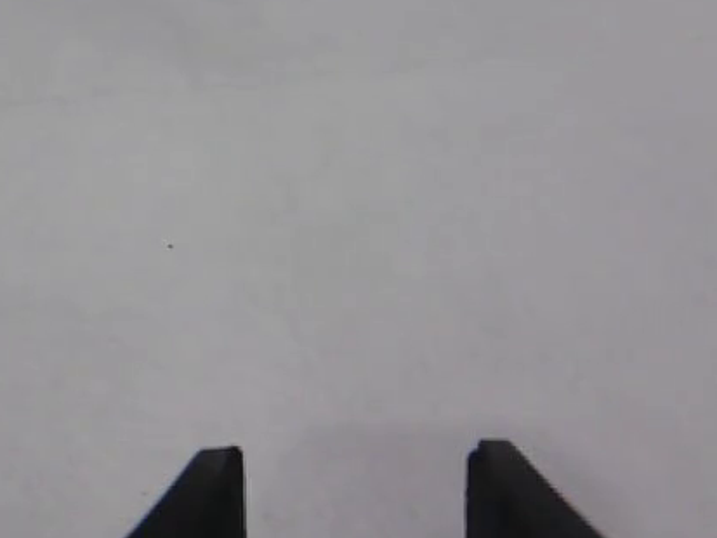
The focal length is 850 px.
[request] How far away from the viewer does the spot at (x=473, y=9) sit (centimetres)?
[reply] 38.7 centimetres
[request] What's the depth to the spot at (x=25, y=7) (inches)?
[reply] 13.5 inches
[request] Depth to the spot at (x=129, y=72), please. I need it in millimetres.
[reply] 325 millimetres
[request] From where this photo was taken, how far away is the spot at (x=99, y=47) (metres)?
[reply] 0.333 metres
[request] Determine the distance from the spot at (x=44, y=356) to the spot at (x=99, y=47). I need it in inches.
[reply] 5.7 inches
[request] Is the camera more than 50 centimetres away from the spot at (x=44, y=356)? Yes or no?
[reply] no
